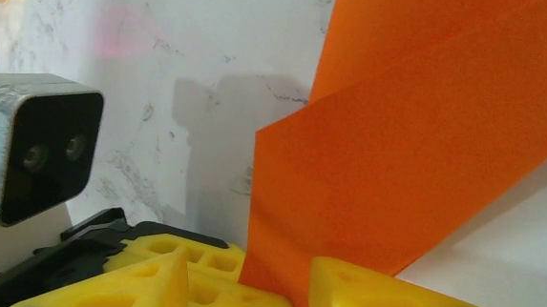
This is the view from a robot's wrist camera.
With respect to the gripper, is the paper at (400, 136) located on the left or on the right? Reply in plain English.
Answer:
Right.
Up-down offset from the TCP line to the paper at (400, 136), per the wrist camera in m? Reply in plain English.
Answer:
You need 0.03 meters up.
